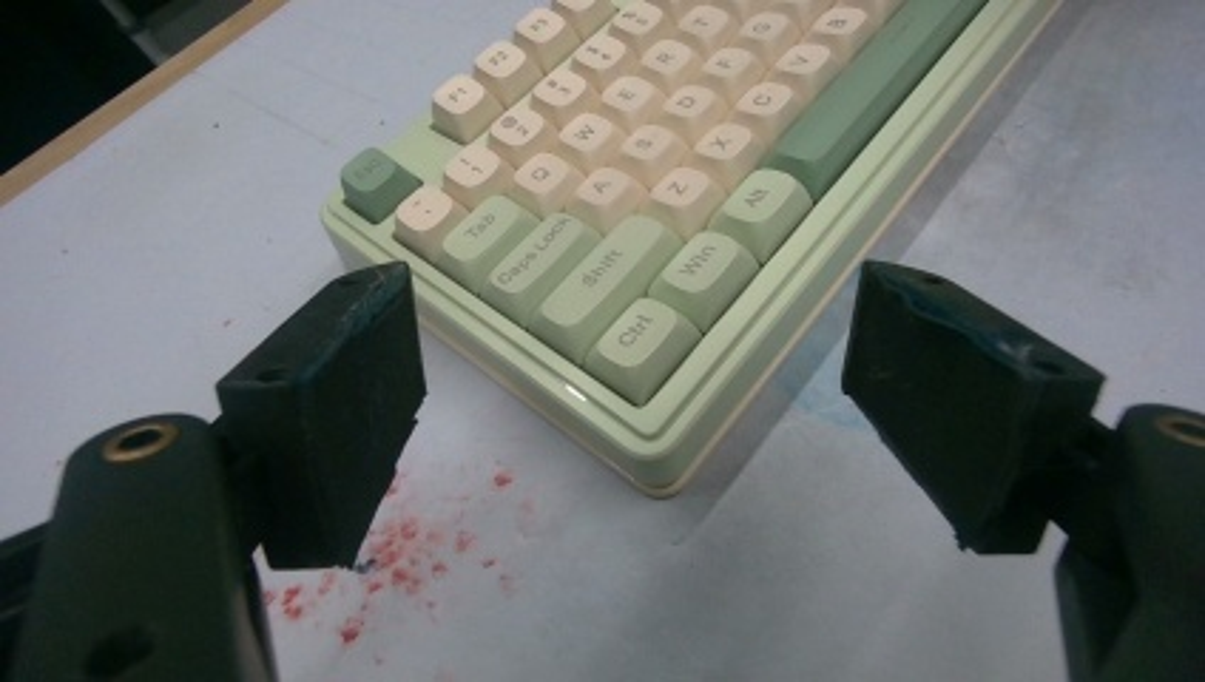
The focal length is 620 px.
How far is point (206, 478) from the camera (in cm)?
6.6
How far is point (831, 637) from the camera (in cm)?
12.2
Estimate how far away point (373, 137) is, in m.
0.264
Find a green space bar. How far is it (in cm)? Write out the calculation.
Location: (848, 115)
Edge pixels: (852, 63), (900, 103)
Apparent size = √((900 − 852)² + (103 − 63)²) = 62 px
True size ≈ 1.7 cm
Depth = focal length × true size / apparent size = 620 × 1.7 / 62 = 17.0 cm
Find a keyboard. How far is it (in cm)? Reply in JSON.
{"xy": [649, 177], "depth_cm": 16.6}
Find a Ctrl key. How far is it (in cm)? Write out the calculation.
Location: (649, 339)
Edge pixels: (611, 386), (675, 309)
Apparent size = √((675 − 611)² + (386 − 309)²) = 100 px
True size ≈ 2.2 cm
Depth = focal length × true size / apparent size = 620 × 2.2 / 100 = 13.6 cm
